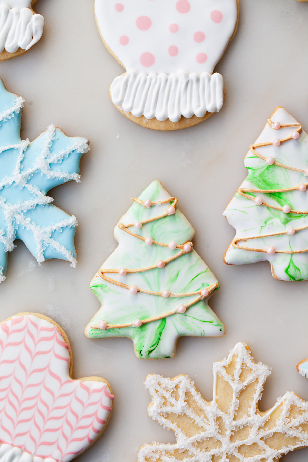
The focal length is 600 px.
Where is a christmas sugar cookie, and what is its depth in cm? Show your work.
Pixel: (154, 281)
Endpoints: (153, 357), (154, 181)
Apparent span = √((154 − 153)² + (357 − 181)²) = 176 px
Physical span ≈ 9.0 cm
Depth = focal length × physical span / apparent span = 600 × 9.0 / 176 = 30.7 cm
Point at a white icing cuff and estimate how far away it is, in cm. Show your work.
Pixel: (168, 94)
Endpoints: (111, 94), (223, 95)
Apparent span = √((223 − 111)² + (95 − 94)²) = 112 px
Physical span ≈ 5.7 cm
Depth = focal length × physical span / apparent span = 600 × 5.7 / 112 = 30.5 cm
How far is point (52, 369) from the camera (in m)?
0.30
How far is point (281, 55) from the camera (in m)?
0.32
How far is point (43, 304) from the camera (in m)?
0.32
